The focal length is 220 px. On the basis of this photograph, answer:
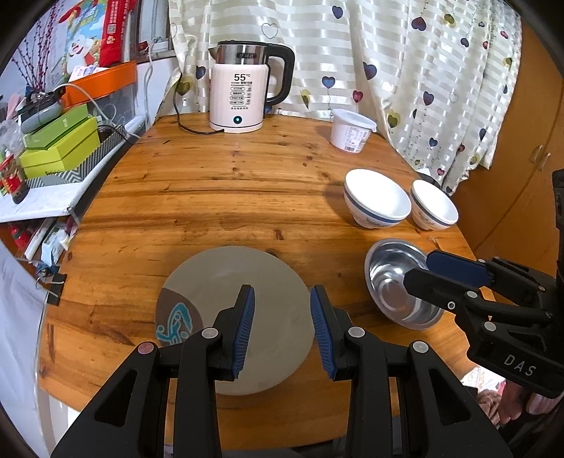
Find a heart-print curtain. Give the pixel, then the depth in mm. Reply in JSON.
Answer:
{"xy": [405, 70], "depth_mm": 477}

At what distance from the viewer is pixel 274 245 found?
283 millimetres

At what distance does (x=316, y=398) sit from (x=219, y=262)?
0.175 meters

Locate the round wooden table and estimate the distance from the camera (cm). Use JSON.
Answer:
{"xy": [229, 190], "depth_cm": 34.1}

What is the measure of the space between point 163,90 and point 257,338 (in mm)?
781

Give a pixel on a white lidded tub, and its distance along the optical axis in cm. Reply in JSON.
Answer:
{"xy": [353, 130], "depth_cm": 45.0}

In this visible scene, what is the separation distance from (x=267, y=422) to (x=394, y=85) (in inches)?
32.96

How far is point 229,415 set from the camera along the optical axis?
5.78 inches

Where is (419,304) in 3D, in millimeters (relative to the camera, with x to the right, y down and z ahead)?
(192, 94, 243)

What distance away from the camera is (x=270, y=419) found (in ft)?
0.489

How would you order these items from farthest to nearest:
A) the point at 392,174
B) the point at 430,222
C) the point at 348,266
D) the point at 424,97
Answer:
the point at 424,97 > the point at 392,174 > the point at 430,222 > the point at 348,266

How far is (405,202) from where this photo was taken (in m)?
0.302

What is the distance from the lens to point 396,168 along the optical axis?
504 mm

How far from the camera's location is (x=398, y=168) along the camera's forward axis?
1.662 feet

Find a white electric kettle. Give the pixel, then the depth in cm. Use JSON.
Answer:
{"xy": [243, 95], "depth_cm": 42.0}

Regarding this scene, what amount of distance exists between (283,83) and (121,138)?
18.45 inches

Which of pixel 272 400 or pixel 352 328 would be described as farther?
pixel 272 400

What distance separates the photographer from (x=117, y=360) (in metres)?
0.152

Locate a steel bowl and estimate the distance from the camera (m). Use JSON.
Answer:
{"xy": [391, 282], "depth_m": 0.265}

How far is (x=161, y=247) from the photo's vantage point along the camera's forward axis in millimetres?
253

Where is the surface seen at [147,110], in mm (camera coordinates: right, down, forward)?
(-475, -448, 568)

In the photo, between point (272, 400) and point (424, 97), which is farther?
point (424, 97)
